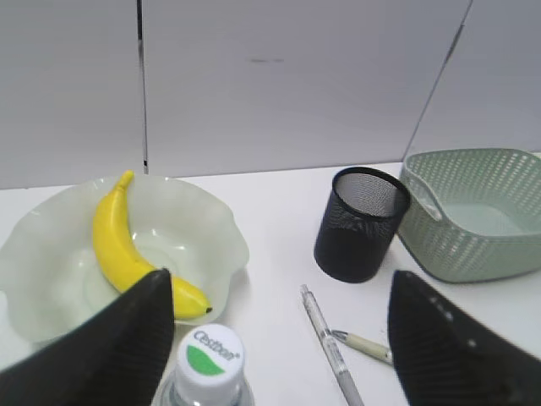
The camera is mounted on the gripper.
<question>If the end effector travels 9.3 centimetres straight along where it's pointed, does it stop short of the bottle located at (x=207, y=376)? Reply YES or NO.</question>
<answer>NO</answer>
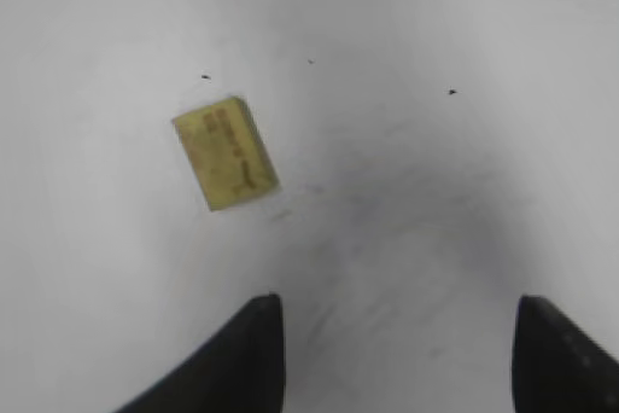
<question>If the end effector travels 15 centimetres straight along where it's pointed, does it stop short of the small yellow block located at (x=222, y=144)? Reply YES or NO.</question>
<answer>NO</answer>
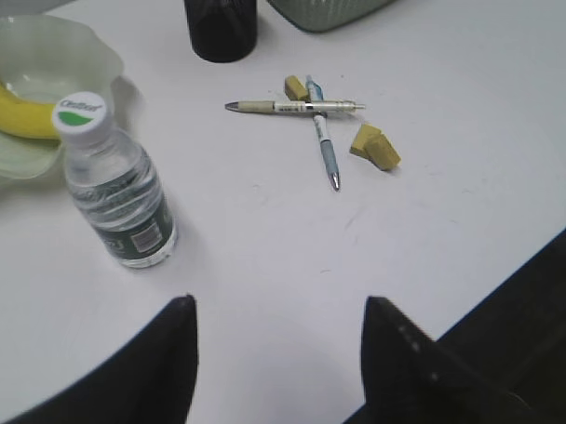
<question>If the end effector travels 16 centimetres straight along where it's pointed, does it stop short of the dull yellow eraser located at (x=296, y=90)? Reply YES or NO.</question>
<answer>YES</answer>
